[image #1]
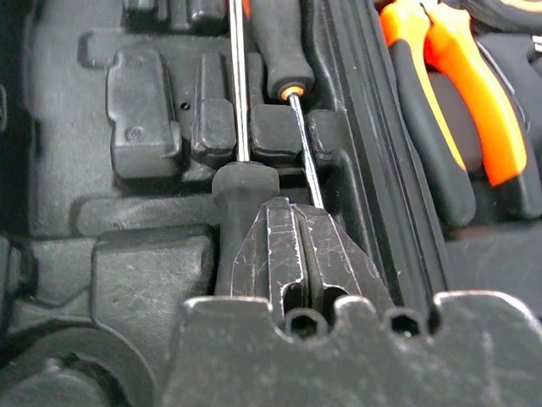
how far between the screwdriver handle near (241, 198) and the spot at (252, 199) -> 0.3 cm
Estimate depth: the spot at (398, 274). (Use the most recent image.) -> 10.6 cm
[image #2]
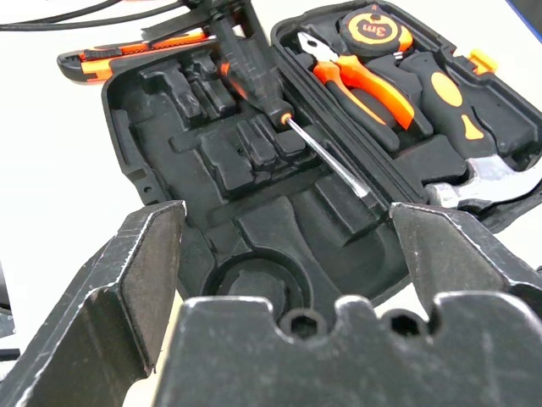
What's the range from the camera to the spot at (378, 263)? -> 20.2 cm
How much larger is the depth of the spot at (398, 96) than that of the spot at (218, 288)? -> 6.9 cm
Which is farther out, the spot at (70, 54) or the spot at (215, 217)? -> The spot at (70, 54)
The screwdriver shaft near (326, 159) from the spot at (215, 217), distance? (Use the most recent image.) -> 8.4 cm
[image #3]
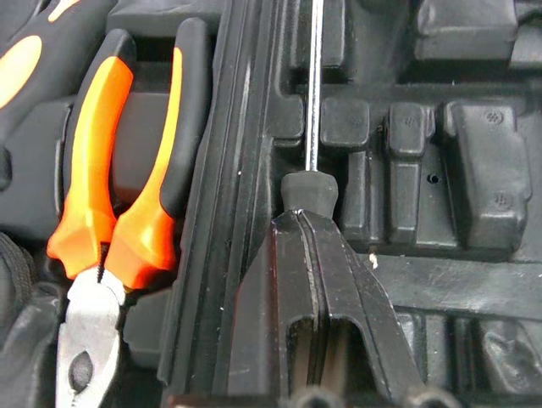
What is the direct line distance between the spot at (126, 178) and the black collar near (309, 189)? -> 6.7 cm
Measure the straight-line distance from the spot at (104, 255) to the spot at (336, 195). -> 8.0 cm
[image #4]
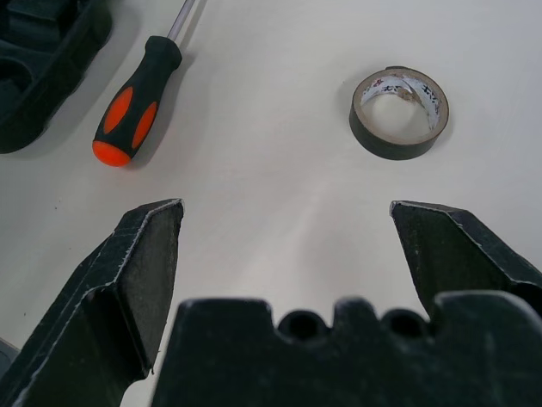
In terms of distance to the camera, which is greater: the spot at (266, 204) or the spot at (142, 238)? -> The spot at (266, 204)
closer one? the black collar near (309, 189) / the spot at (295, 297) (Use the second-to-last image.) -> The spot at (295, 297)
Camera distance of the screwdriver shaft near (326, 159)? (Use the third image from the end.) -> 22.9 cm
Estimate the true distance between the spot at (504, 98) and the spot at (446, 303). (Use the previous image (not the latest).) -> 8.3 cm
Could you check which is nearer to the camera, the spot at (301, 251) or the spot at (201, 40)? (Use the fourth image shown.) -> The spot at (301, 251)
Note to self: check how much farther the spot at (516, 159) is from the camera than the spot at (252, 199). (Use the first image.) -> 2.4 cm
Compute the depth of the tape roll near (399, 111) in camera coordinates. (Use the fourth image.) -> 19.3 cm
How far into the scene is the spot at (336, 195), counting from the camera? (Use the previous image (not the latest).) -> 11.2 cm
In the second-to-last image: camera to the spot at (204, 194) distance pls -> 10.8 cm
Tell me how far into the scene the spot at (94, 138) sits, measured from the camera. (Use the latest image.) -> 19.3 cm
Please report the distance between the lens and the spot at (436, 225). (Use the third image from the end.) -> 7.9 cm
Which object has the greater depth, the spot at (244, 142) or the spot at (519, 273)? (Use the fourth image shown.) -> The spot at (244, 142)
